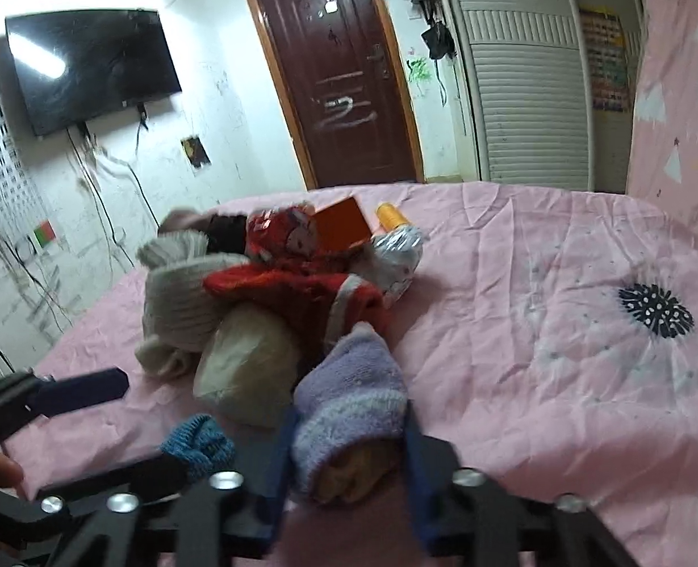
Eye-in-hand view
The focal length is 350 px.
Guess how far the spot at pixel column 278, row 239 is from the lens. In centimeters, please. 17.3 cm.
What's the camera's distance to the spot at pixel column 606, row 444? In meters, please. 0.082 m.
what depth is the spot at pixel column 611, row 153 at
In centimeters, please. 162.9 cm.
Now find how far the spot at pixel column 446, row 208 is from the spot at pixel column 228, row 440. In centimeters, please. 24.5 cm.
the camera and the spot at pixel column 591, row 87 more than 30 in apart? Yep.
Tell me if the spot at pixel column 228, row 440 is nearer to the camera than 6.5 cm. Nope.
